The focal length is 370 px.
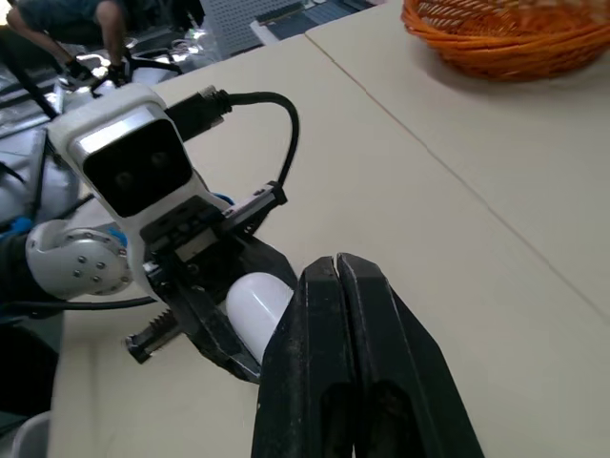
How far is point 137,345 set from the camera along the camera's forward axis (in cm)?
18.2

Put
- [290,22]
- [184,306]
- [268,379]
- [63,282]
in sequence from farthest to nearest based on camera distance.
[290,22] > [63,282] > [184,306] > [268,379]

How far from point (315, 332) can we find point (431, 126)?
1.305 feet

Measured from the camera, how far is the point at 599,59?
0.426 metres

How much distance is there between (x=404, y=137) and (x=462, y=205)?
0.378ft

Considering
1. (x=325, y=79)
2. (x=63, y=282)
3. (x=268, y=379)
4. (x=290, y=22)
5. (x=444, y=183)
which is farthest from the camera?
(x=290, y=22)

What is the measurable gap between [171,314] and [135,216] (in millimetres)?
52

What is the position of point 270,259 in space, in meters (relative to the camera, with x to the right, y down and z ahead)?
(-0.020, 0.016, 0.201)

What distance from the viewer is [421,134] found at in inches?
16.05

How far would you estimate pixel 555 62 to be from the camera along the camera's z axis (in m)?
0.388

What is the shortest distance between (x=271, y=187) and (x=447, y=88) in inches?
13.80

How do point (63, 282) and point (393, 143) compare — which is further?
point (393, 143)

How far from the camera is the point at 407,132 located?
0.415 metres

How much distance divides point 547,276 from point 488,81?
0.901 feet

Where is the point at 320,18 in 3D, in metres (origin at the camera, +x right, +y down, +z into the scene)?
(0.035, -0.521, 0.907)

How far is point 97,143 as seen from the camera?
148 mm

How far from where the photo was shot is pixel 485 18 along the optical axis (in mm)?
508

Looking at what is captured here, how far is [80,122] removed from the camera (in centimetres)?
15.1

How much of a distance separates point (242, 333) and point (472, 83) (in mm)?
438

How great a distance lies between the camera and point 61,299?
0.914ft

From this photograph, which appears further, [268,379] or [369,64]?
[369,64]

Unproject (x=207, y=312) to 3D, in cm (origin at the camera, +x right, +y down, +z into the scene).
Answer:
(-4.3, 3.6, 16.0)

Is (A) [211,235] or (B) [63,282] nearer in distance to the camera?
(A) [211,235]
